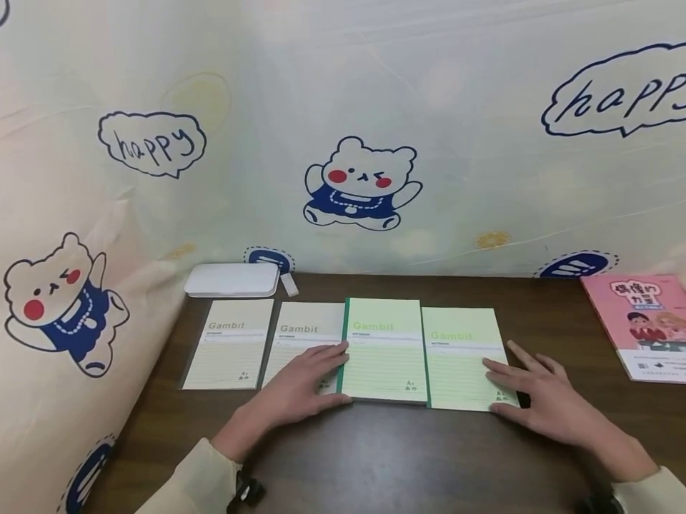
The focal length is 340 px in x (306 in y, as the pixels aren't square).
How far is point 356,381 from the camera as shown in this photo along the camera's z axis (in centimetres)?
56.3

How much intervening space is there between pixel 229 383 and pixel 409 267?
0.435 metres

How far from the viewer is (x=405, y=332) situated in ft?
2.045

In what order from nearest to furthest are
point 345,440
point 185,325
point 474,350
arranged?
point 345,440 < point 474,350 < point 185,325

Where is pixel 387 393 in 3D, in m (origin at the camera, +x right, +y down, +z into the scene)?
(0.071, 0.245, 0.545)

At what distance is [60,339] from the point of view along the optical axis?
1.423 ft

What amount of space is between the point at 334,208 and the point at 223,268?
1.181 ft

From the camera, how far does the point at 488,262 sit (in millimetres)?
688

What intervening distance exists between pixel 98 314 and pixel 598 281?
0.921 metres

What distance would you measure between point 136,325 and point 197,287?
0.676 ft

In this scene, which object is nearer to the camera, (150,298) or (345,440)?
(345,440)

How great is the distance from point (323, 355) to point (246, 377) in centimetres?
16.2

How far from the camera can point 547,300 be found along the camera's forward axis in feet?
2.251

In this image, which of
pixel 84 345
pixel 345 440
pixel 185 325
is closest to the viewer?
pixel 84 345

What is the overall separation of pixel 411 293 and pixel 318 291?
0.194 meters

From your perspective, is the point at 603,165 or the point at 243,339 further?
the point at 243,339

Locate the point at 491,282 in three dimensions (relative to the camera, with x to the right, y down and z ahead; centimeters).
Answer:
(31.2, 6.1, 71.5)

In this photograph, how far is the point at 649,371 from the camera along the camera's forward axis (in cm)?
57.1

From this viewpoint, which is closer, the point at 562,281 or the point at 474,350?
the point at 474,350

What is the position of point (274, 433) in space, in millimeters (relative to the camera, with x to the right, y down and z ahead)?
(-112, 323, 550)

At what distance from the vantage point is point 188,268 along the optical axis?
0.772 m

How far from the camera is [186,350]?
662mm

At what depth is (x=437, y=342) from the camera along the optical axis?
62.9 centimetres
